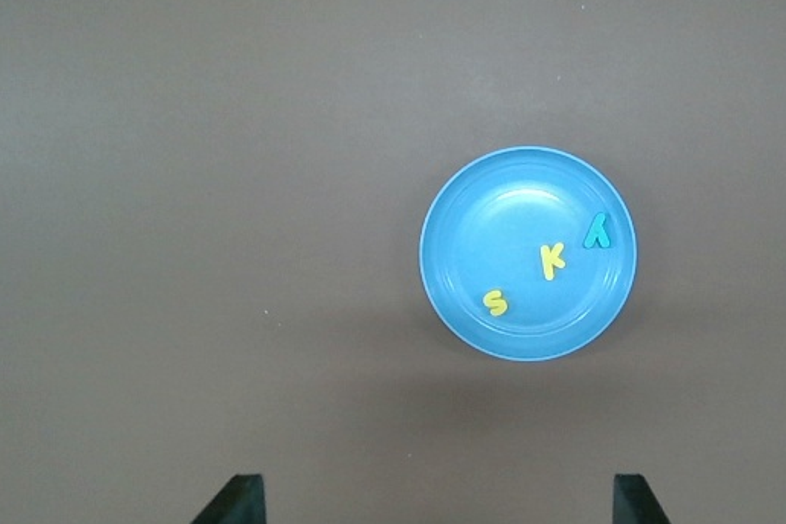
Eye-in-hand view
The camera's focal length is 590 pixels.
Prompt: What's the actual width across the blue plate at (529, 235) (centimetres)? Roughly is fine. Spell it out.
Response: Twenty centimetres

Prompt: Tell me how far into the scene the blue plate at (529, 235) sits, measured from the camera. Use centimetres. Roughly is fine. Spell it out.
Response: Fifty-five centimetres

